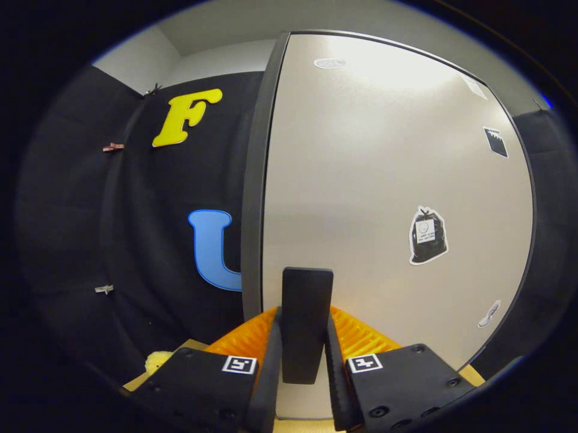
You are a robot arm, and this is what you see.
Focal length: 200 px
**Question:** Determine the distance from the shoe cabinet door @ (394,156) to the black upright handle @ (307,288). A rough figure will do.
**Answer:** 13 centimeters.

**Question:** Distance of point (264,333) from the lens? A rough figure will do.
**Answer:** 10 centimeters.

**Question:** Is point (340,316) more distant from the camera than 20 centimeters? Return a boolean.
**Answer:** False

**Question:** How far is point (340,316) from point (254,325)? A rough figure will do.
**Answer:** 6 centimeters.

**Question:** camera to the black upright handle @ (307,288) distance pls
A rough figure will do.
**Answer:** 11 centimeters.

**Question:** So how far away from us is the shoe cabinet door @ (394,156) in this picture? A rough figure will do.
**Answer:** 13 centimeters.

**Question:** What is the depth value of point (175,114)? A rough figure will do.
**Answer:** 63 centimeters.

